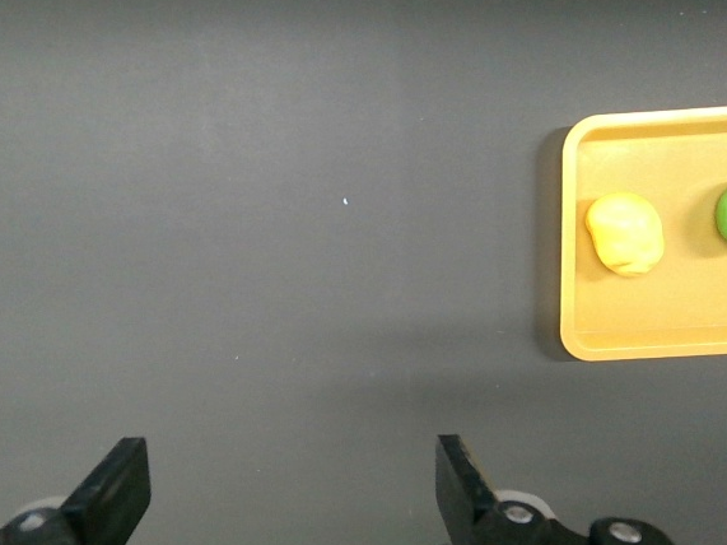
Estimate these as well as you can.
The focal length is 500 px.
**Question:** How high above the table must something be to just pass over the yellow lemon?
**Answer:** About 5.0 centimeters.

